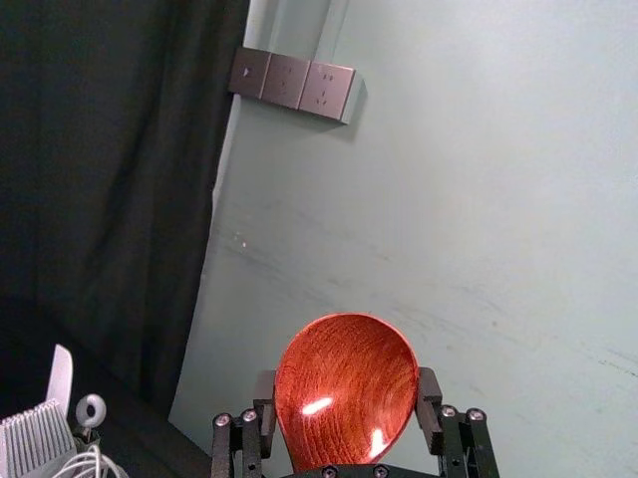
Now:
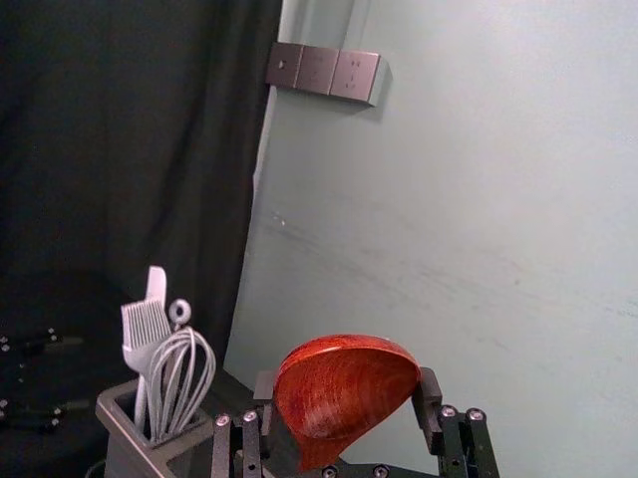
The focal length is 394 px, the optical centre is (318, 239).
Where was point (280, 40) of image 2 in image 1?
[246, 45]
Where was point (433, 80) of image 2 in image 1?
[411, 101]
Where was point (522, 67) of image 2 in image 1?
[507, 94]
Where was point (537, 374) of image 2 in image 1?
[513, 422]
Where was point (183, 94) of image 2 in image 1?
[134, 99]
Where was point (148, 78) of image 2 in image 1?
[90, 79]
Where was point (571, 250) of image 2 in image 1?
[552, 293]
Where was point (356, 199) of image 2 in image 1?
[324, 224]
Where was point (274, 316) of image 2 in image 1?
[232, 345]
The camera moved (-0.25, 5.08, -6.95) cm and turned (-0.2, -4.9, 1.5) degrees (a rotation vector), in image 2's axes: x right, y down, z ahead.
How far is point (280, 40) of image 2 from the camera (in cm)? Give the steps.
In image 1: (246, 45)
Lens distortion: small
Corrected for the turn = (246, 45) rotated by (0.2, 4.9, -1.5) degrees = (275, 47)
Shift in y = 47 - 40 = 7 px, too small to triangulate
Depth by eye ≈ 85.6 cm
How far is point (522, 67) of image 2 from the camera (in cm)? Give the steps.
In image 1: (507, 94)
Lens distortion: small
Corrected for the turn = (507, 94) rotated by (0.2, 4.9, -1.5) degrees = (546, 80)
Shift in x = 546 - 522 = 24 px
Pixels from centre = 546 - 318 = 228 px
Depth = (focal length * move right - pixels from centre * move ahead) / shift = (394 * (-0.25) - 228 * (-6.95)) / 24 = (-98.5 - (-1584.6)) / 24 = 1486.1 / 24 = 61.9 cm
